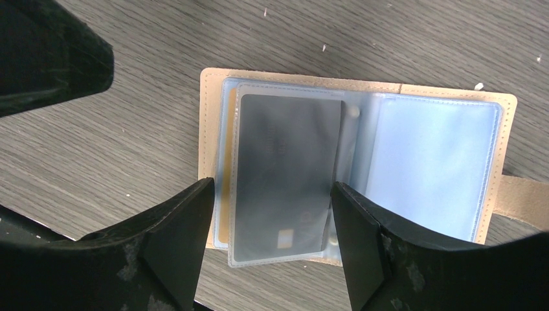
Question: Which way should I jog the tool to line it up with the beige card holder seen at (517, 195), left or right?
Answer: right

